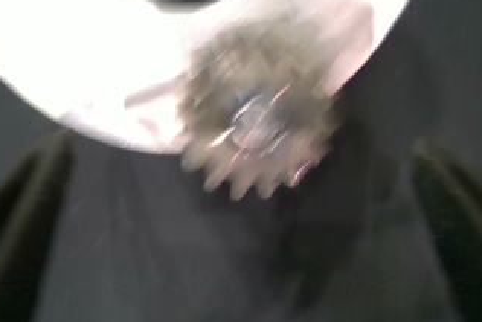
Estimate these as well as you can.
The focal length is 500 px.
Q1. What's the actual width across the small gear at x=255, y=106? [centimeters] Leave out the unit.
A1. 3.5

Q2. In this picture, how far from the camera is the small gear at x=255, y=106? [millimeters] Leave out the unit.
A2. 112

